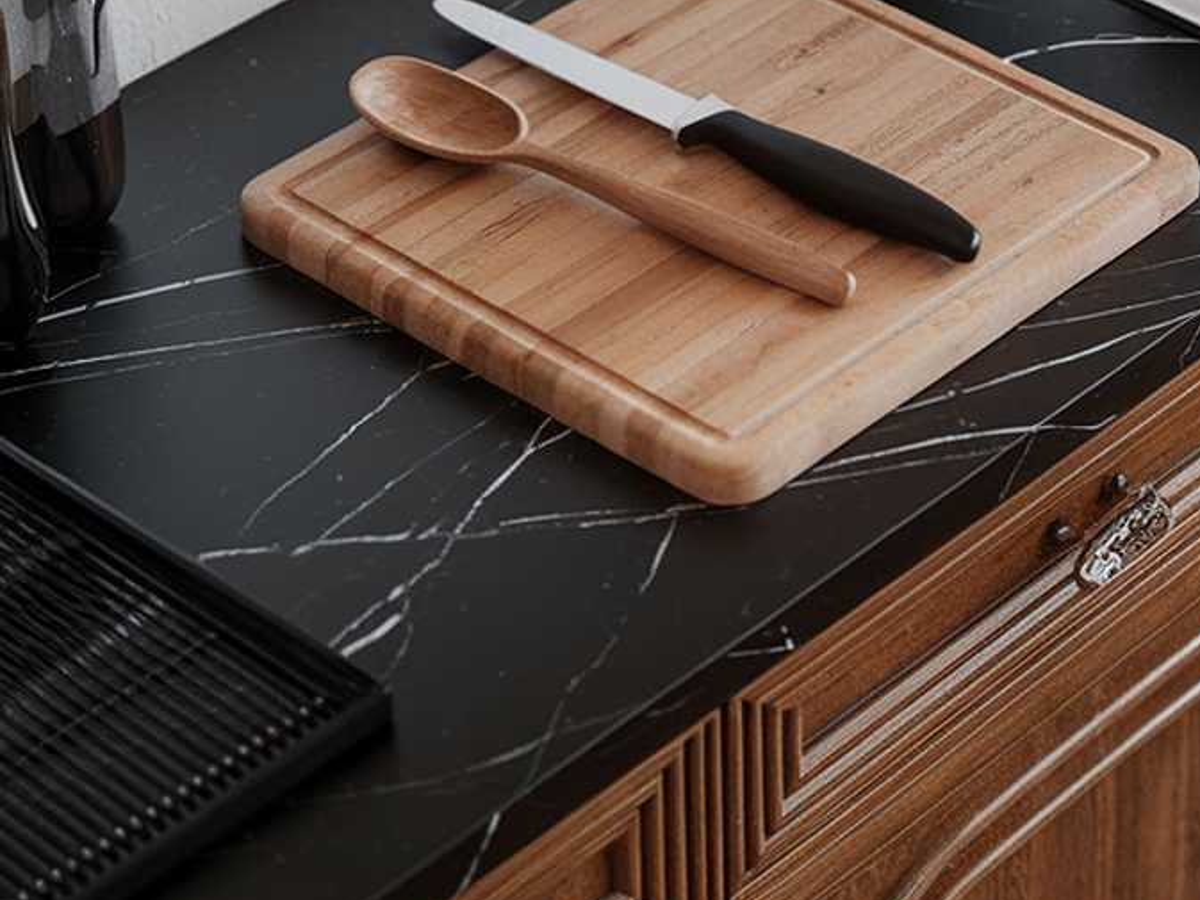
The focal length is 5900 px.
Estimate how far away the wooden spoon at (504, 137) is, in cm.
280.0
